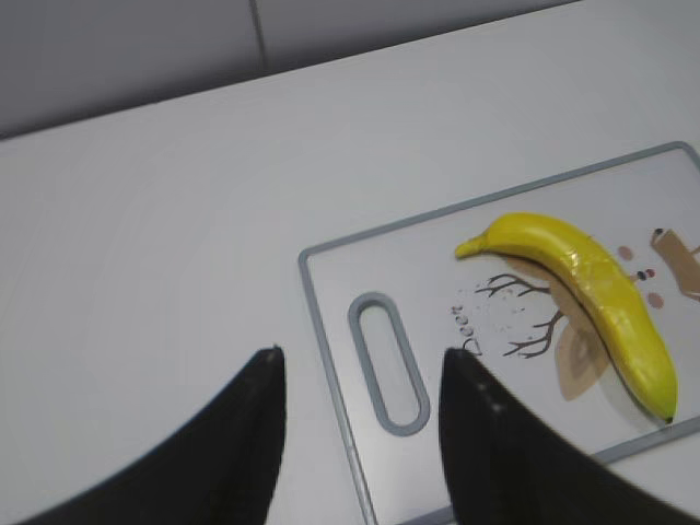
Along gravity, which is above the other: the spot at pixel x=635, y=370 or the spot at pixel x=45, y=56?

The spot at pixel x=45, y=56 is higher.

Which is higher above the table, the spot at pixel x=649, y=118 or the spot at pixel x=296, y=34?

It's the spot at pixel x=296, y=34.

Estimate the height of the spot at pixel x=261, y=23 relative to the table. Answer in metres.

It's 0.054 meters up.

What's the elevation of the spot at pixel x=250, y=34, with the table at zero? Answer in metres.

Its height is 0.045 meters.

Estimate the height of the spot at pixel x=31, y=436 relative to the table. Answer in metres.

Its height is 0.000 meters.

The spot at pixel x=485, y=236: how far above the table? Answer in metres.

It's 0.021 meters up.

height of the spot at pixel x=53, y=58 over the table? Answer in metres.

It's 0.073 meters up.

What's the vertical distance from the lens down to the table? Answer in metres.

It's 0.403 meters up.

